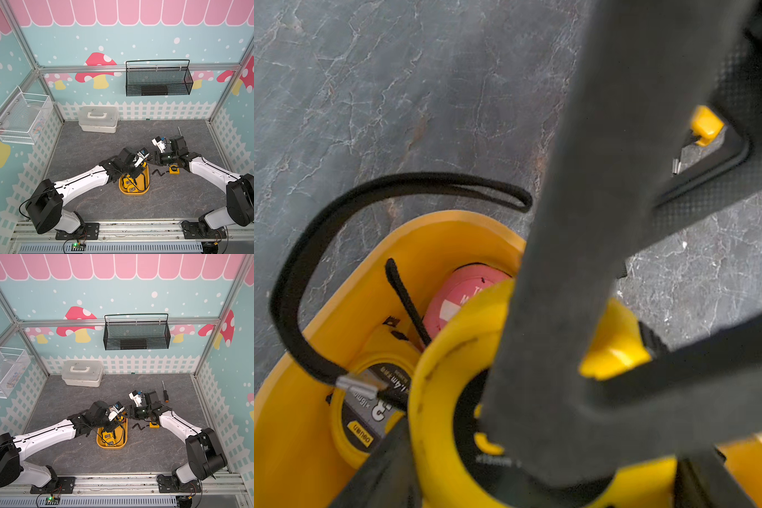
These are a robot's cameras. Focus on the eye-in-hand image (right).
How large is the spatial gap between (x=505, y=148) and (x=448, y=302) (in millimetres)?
115

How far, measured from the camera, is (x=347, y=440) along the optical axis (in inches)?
7.97

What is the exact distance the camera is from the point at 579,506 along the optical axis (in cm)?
7.7

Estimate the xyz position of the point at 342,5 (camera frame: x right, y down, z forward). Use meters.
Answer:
(-0.148, -0.211, 0.336)

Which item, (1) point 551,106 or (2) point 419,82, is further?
(2) point 419,82

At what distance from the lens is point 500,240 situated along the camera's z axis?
0.617ft

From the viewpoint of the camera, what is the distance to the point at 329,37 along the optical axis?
32.8cm

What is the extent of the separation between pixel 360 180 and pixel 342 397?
0.145 meters

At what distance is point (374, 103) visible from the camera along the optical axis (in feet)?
0.986

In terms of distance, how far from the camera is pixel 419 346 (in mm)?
229

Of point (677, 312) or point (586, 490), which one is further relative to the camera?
point (677, 312)

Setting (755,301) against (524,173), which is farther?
(524,173)

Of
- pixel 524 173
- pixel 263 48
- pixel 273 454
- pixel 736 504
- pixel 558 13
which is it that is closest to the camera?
pixel 736 504

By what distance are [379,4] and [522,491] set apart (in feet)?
1.227

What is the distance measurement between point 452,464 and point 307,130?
11.75 inches

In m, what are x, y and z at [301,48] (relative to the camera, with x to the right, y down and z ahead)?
(-0.177, -0.169, 0.329)

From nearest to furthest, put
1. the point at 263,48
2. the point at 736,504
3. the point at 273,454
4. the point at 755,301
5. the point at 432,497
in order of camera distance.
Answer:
the point at 736,504
the point at 432,497
the point at 273,454
the point at 755,301
the point at 263,48

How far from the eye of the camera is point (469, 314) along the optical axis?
0.078 m

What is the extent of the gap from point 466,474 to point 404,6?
1.168 ft

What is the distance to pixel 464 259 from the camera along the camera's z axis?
225 mm

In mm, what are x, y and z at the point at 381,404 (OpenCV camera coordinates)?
(-64, 71, 204)

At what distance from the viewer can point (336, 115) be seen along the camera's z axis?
304 mm

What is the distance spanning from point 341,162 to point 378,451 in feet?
0.818
